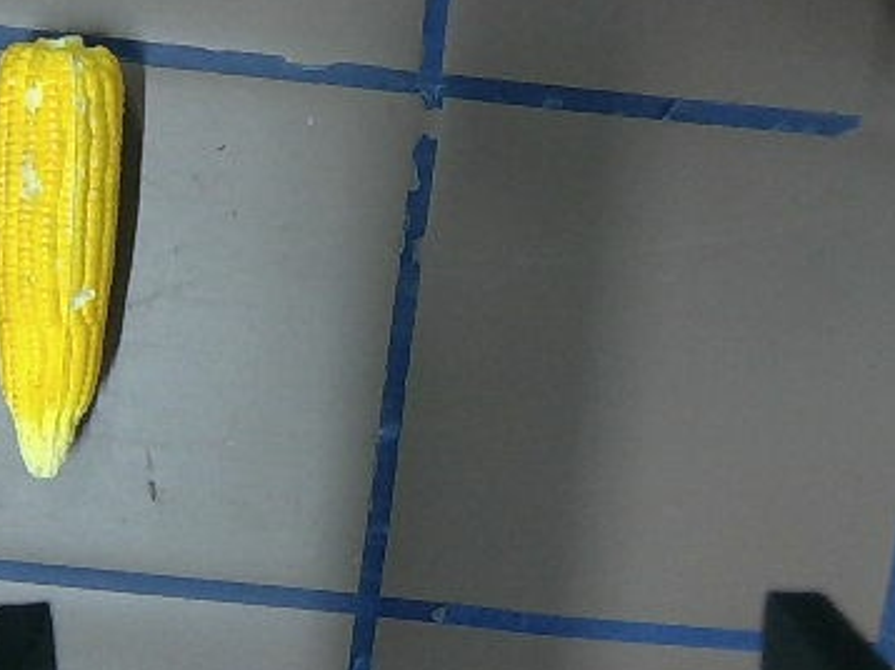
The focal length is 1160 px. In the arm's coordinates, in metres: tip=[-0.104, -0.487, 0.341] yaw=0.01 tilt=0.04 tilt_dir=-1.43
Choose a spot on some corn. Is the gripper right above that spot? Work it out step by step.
Corn: at (61, 86)
Going straight down, the gripper lands at: (334, 228)
Offset right in the image ≈ -0.107 m
Offset up in the image ≈ 0.064 m
Image right, in the arm's axes = (cos(yaw), sin(yaw)) = (cos(0.01), sin(0.01)) = (1.000, 0.010)
Image up, in the arm's axes = (-sin(yaw), cos(yaw)) = (-0.010, 1.000)
Move = offset right * image right + offset up * image up = -0.107 * (1.000, 0.010) + 0.064 * (-0.010, 1.000) = (-0.108, 0.063) m
Target = tip + move = (-0.104, -0.487) + (-0.108, 0.063) = (-0.212, -0.424) m
Distance to move = sqrt((-0.108)^2 + 0.063^2) = 0.125 m
Lined up (within 0.02 m)? 0.125 >= 0.02, so no
